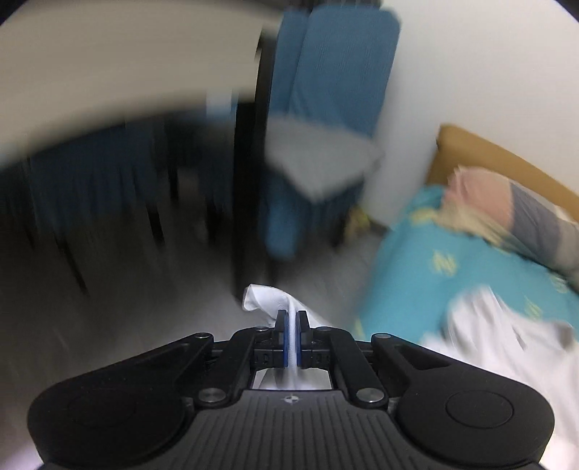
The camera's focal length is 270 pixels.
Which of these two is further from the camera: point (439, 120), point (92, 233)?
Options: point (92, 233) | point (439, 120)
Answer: point (92, 233)
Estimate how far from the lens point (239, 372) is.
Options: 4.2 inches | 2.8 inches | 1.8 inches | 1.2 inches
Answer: 2.8 inches
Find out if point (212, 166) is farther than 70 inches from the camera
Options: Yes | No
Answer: No
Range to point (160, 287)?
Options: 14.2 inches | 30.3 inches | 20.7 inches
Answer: 30.3 inches
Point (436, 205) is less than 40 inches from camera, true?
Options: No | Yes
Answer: Yes
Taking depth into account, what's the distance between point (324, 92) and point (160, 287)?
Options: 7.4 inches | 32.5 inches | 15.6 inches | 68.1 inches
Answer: 32.5 inches
